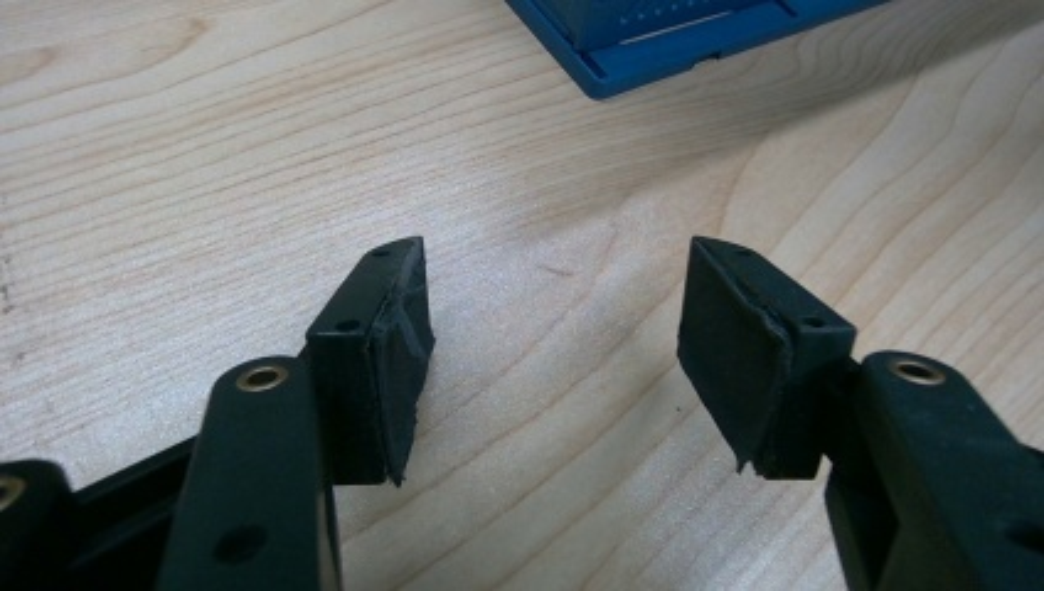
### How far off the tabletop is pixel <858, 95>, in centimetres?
0.0

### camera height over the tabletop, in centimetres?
10.5

